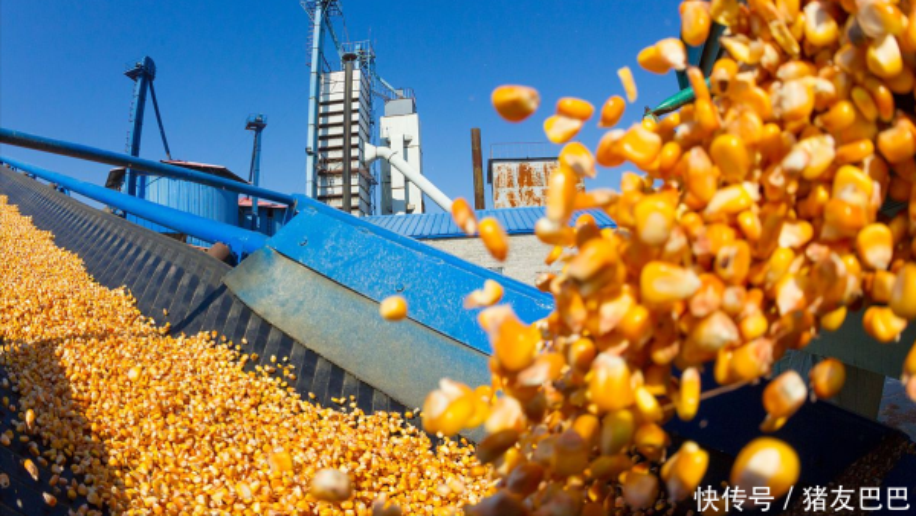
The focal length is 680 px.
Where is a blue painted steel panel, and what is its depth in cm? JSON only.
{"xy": [399, 269], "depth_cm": 378.4}
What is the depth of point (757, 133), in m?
2.630
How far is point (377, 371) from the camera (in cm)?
370.7
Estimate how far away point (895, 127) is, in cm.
264.3
